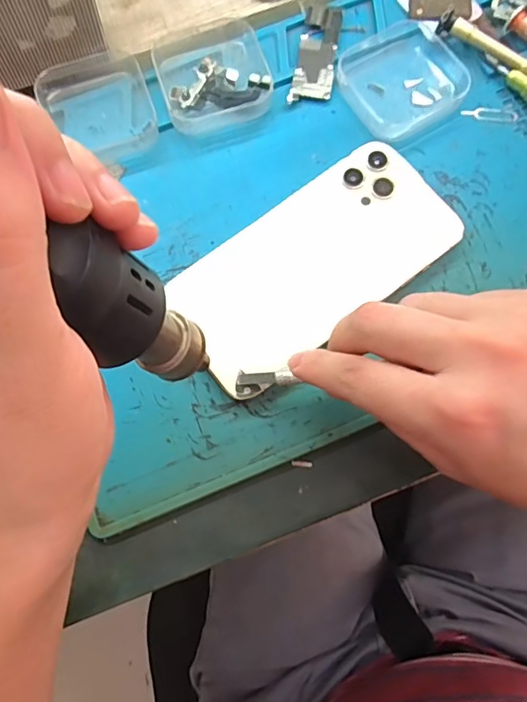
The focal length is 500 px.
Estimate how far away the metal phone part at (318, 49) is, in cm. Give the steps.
Opposite edges: (328, 5), (308, 100)
Physical size parallel to the image plane ≈ 5.9 cm
Size in the image = √((328 - 308)² + (100 - 5)²) = 97 px
Distance from the camera = focal length · physical size / size in the image = 500 · 5.9 / 97 = 30.4 cm
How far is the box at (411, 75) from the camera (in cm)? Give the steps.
Opposite edges: (354, 113), (451, 49)
Physical size parallel to the image plane ≈ 6.9 cm
Size in the image = √((451 - 354)² + (113 - 49)²) = 116 px
Distance from the camera = focal length · physical size / size in the image = 500 · 6.9 / 116 = 29.7 cm
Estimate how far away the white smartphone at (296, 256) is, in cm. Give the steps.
Opposite edges: (206, 367), (443, 201)
Physical size parallel to the image plane ≈ 15.7 cm
Size in the image = √((443 - 206)² + (367 - 201)²) = 289 px
Distance from the camera = focal length · physical size / size in the image = 500 · 15.7 / 289 = 27.2 cm
